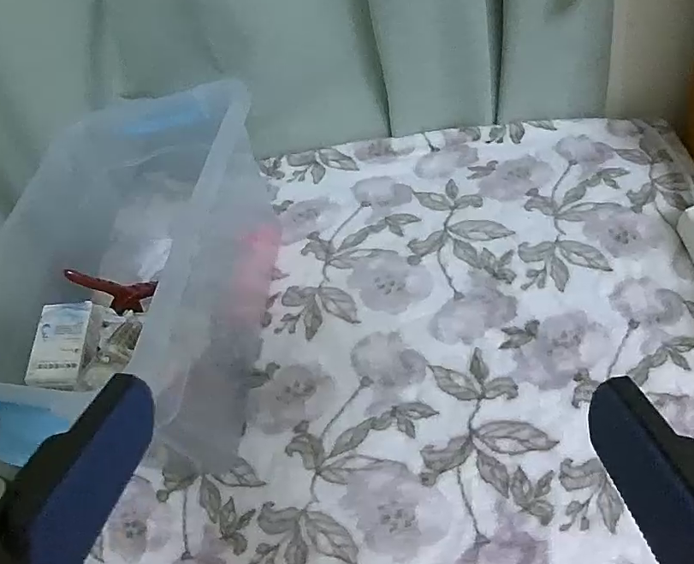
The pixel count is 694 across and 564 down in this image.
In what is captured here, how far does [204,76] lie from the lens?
0.441 meters

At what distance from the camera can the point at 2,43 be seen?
0.361m

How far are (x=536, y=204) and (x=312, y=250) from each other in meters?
0.231

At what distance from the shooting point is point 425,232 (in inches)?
20.29

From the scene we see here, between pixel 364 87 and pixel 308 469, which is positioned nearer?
pixel 308 469

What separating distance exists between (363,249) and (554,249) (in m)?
0.187

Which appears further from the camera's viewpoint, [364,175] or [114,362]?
[364,175]

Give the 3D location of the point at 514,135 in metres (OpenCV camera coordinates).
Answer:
(0.190, -0.163, 0.560)

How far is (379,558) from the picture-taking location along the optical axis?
1.146 ft

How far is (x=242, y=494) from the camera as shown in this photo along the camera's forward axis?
404 millimetres

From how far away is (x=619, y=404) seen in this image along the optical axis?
0.094m

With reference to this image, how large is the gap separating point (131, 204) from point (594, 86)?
0.481 meters

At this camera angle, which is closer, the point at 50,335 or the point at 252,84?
the point at 50,335

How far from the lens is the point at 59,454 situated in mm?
81

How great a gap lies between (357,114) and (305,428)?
1.006 ft

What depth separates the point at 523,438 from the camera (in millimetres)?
373

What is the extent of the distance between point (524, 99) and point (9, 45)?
499 mm

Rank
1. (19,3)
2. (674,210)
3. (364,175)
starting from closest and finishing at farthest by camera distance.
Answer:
(19,3), (674,210), (364,175)

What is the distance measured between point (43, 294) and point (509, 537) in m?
0.421

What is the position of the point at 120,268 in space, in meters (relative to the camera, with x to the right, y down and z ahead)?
(-0.235, -0.010, 0.513)

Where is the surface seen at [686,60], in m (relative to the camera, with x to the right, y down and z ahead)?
(0.347, -0.216, 0.421)

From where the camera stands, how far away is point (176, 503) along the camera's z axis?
413mm

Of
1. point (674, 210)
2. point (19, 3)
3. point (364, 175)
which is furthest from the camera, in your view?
point (364, 175)
